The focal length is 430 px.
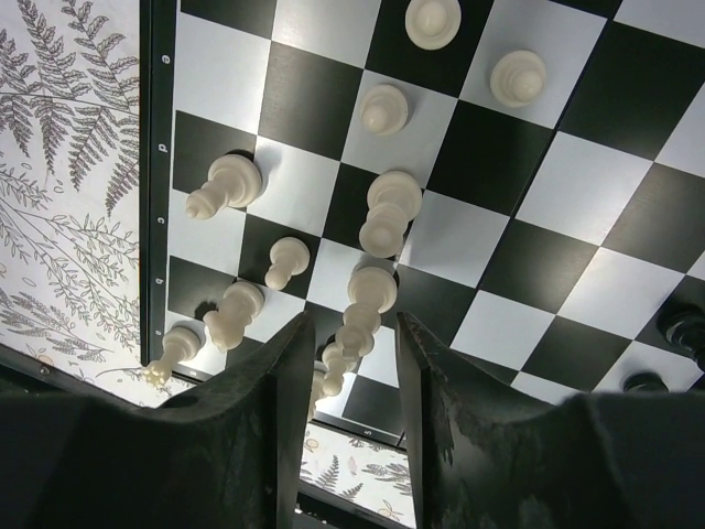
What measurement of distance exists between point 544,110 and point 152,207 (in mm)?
152

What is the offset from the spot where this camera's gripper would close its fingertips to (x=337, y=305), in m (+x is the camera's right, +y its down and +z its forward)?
(-0.006, -0.004, 0.036)

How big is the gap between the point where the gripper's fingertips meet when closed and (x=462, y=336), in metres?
0.056

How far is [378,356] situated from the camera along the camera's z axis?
0.636 feet

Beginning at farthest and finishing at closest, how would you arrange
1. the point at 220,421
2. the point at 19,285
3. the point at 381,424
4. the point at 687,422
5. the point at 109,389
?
the point at 109,389
the point at 19,285
the point at 381,424
the point at 220,421
the point at 687,422

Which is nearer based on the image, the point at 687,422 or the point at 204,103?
the point at 687,422

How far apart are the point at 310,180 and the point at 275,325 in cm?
7.2

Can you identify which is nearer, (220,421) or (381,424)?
(220,421)

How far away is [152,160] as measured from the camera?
0.167 metres

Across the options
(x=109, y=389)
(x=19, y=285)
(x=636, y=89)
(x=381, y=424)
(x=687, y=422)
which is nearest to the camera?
(x=687, y=422)

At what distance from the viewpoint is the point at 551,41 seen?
0.125 meters

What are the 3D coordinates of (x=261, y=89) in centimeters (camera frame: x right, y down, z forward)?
(-3.3, -6.1, 14.7)

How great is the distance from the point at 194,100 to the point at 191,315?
99mm

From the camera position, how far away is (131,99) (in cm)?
17.4

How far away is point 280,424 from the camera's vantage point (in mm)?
86

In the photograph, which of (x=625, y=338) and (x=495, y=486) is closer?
(x=495, y=486)

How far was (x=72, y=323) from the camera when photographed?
24.6 cm

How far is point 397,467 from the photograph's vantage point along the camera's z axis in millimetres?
255

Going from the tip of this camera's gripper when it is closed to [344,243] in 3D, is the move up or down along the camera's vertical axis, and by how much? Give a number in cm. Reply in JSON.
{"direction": "up", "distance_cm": 3.0}

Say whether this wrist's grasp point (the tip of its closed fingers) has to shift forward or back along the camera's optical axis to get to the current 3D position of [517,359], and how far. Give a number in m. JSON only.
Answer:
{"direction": "forward", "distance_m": 0.032}

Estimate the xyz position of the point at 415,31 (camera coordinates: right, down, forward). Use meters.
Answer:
(0.017, -0.069, 0.125)

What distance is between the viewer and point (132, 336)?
242 mm

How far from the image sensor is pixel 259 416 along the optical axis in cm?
7.1

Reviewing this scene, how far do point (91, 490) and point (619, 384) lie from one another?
0.647ft

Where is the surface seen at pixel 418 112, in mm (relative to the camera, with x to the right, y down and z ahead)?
(20, -51, 141)

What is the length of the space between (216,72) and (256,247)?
0.067 metres

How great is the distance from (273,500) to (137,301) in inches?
7.15
